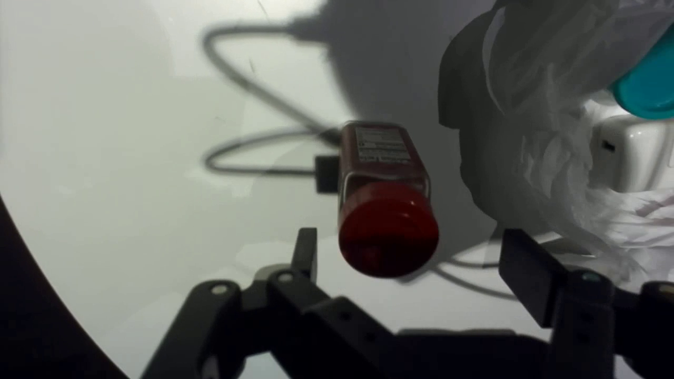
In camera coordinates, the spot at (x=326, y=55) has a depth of 23.6 centimetres.
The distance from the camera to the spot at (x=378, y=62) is 23.8 centimetres.
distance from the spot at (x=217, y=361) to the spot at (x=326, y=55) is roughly 19.3 centimetres
